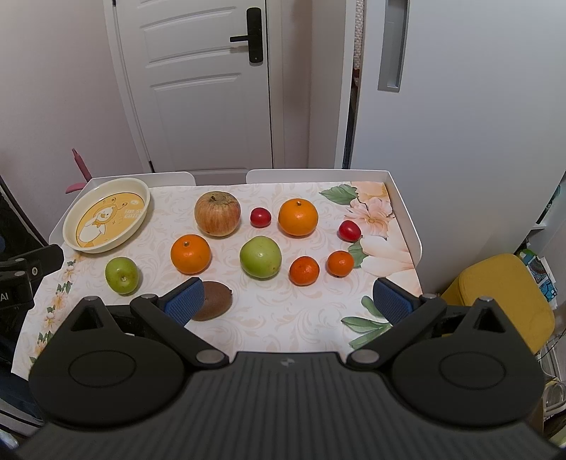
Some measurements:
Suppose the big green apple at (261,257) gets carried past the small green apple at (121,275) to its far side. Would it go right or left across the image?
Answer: Left
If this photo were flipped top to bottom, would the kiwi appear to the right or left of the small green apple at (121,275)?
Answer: Right
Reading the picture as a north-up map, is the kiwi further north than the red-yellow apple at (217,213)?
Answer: No
